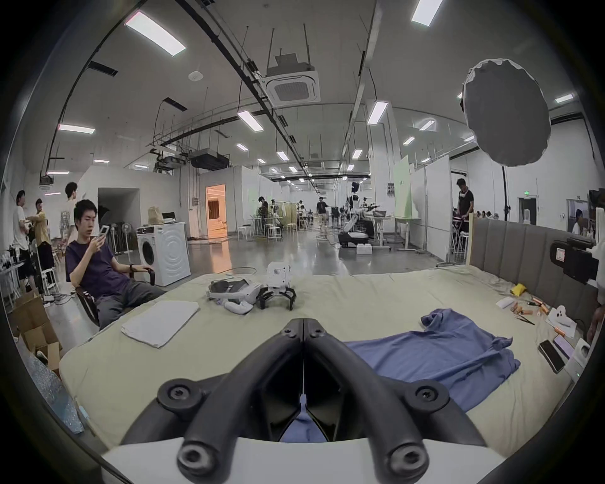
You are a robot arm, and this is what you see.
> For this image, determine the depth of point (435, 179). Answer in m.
About 2.44 m from the camera.
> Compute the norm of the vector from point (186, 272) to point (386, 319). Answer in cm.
About 267 cm, straight-line.
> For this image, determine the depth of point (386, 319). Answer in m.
Point (386, 319) sits about 0.56 m away.
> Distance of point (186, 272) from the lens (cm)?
I'd say 227 cm.
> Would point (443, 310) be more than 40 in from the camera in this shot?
No
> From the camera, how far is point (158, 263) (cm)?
About 181 cm.
